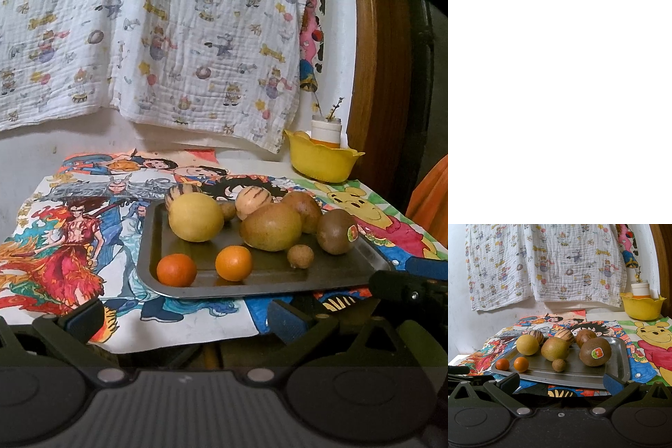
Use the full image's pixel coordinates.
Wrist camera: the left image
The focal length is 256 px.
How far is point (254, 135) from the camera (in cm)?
60.0
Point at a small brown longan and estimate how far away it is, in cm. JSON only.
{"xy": [299, 256], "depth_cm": 24.9}
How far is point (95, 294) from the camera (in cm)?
21.4
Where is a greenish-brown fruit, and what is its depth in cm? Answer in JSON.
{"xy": [271, 226], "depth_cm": 26.1}
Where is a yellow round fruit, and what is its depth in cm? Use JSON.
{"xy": [195, 221], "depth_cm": 26.8}
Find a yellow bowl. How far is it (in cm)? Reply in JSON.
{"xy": [323, 161], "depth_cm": 51.8}
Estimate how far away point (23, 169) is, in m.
0.545
